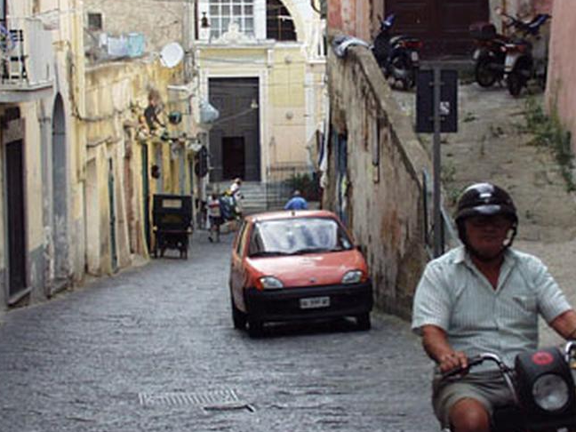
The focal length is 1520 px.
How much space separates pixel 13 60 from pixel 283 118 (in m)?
44.5

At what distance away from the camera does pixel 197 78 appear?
193 feet

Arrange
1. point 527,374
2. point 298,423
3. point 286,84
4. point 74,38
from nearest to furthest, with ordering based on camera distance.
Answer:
point 527,374 → point 298,423 → point 74,38 → point 286,84

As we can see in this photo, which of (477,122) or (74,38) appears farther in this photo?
(74,38)

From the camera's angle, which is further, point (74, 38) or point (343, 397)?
point (74, 38)

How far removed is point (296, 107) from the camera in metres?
65.4

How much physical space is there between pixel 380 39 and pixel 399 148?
535 centimetres

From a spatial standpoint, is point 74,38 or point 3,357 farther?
point 74,38

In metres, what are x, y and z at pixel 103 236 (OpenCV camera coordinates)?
(-4.19, 0.45, 34.53)

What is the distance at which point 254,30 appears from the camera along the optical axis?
214 feet

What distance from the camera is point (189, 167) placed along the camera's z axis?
55.6m

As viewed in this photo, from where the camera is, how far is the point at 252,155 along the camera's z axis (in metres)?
66.3

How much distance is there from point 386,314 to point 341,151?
903cm

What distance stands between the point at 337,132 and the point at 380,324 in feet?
31.7

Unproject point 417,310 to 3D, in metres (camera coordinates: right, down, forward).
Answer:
(0.55, 0.41, 6.51)

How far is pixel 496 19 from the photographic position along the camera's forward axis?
85.4 ft

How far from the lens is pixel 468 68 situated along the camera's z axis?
24.5 m

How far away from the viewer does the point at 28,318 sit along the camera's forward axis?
20.6 metres

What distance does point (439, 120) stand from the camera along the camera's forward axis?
15426 mm

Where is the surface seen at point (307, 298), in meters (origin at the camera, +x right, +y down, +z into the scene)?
(0.23, 1.00, 18.41)

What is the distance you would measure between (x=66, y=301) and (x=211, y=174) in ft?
136

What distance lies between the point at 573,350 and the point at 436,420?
16.1 feet

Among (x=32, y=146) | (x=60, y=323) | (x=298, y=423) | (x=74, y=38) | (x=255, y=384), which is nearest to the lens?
(x=298, y=423)
